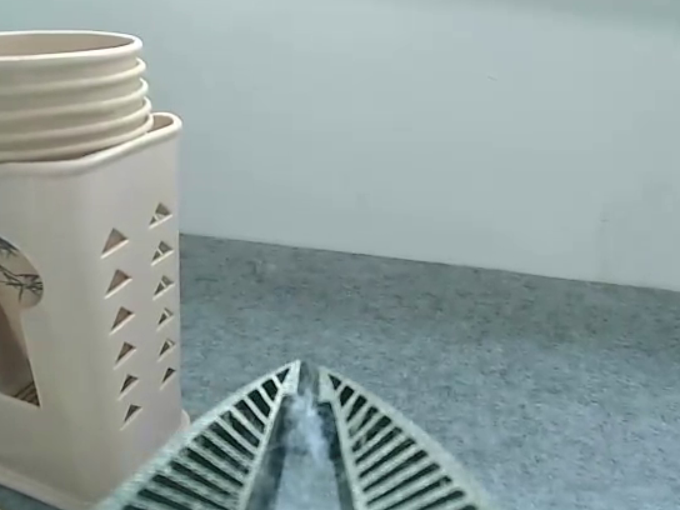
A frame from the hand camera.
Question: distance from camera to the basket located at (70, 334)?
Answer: around 7.7 in

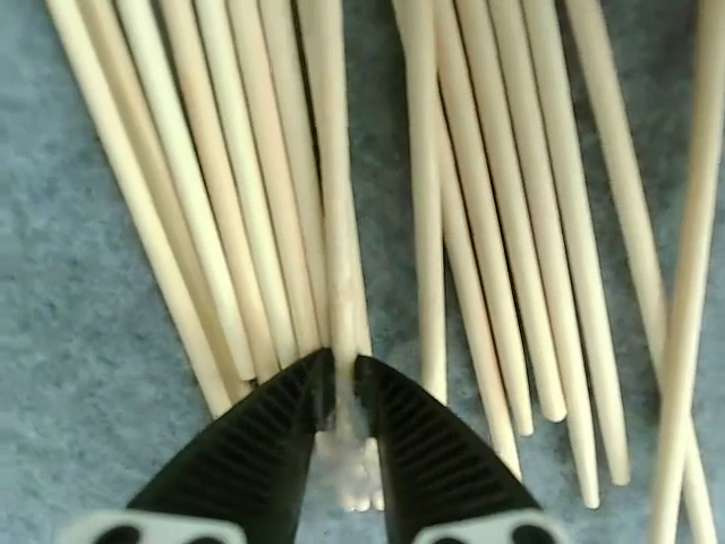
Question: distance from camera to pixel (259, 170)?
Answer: around 4.3 in

